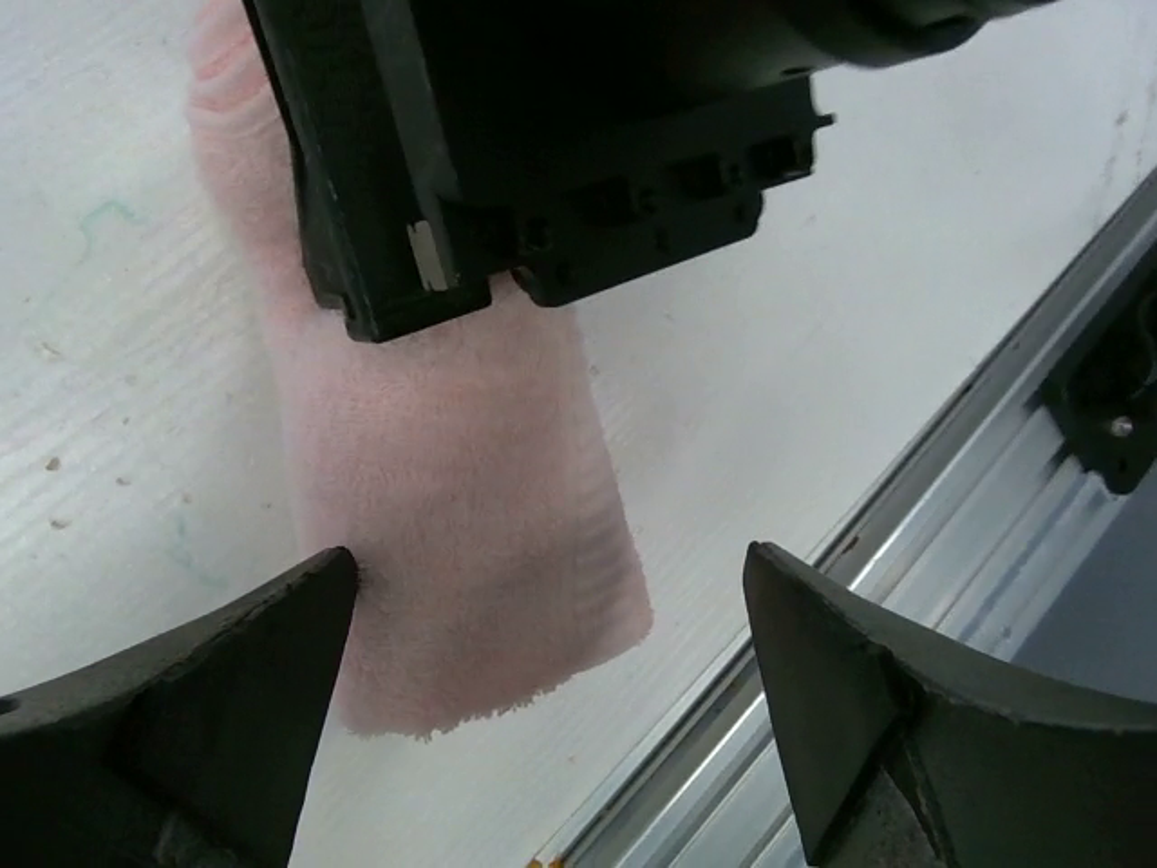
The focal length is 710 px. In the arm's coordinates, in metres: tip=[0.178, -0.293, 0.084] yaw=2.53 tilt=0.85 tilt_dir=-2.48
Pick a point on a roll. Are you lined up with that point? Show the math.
Roll: pixel (452, 471)
Where the gripper would land if lowered vertically: (530, 541)
Offset right in the image ≈ -0.018 m
Offset up in the image ≈ 0.017 m
Image right, in the arm's axes = (cos(yaw), sin(yaw)) = (cos(2.53), sin(2.53)) = (-0.819, 0.574)
Image up, in the arm's axes = (-sin(yaw), cos(yaw)) = (-0.574, -0.819)
Move = offset right × image right + offset up × image up = -0.018 × (-0.819, 0.574) + 0.017 × (-0.574, -0.819) = (0.005, -0.024) m
Goal = tip + move = (0.178, -0.293) + (0.005, -0.024) = (0.183, -0.317) m
Length of the move = √(0.005² + (-0.024)²) = 0.025 m
Lined up (within 0.02 m)? 0.025 ≥ 0.02, so no
